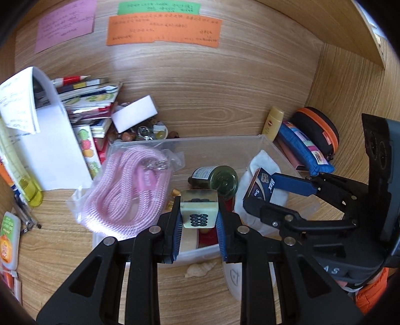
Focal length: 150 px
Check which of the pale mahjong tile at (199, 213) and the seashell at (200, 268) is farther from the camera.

The seashell, I'd say.

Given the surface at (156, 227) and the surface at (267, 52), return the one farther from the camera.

The surface at (267, 52) is further.

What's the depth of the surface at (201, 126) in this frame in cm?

Somewhere near 34.4cm.

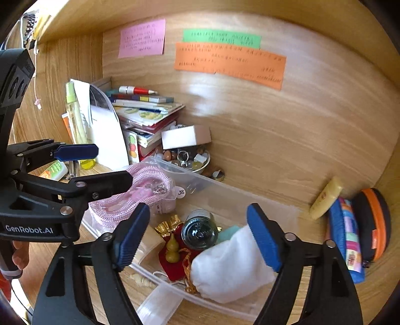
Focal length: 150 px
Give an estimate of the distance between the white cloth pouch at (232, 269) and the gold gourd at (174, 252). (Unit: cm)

Somewhere around 8.9cm.

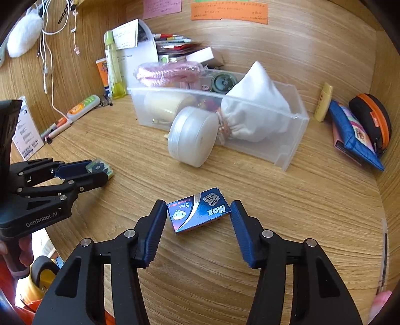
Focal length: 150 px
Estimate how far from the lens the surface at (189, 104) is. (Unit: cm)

Approximately 18.2cm.

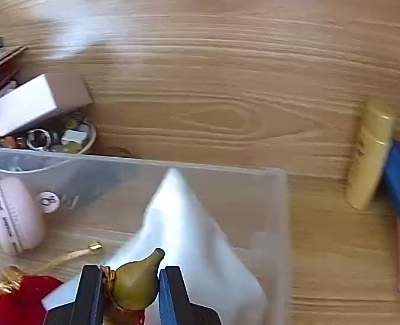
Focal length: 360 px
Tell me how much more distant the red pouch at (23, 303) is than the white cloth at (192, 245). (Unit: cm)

Roughly 3.9cm.

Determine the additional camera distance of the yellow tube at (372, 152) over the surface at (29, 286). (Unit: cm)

The yellow tube at (372, 152) is 8.6cm farther back.

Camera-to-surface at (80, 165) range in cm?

26.3cm.

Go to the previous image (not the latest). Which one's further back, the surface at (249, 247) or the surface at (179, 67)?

The surface at (179, 67) is further away.

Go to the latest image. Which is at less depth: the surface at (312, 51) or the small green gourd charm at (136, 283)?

The small green gourd charm at (136, 283) is the nearer one.

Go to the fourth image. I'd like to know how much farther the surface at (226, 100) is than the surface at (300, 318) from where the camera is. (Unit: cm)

11.5cm behind.

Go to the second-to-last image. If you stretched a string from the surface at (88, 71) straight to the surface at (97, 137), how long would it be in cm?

Roughly 28.8cm in a straight line.

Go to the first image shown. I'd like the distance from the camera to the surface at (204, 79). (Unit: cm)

That's 27.4cm.

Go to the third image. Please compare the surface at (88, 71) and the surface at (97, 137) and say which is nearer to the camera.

The surface at (97, 137) is closer to the camera.

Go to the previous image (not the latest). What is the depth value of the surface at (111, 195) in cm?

I'd estimate 15.2cm.

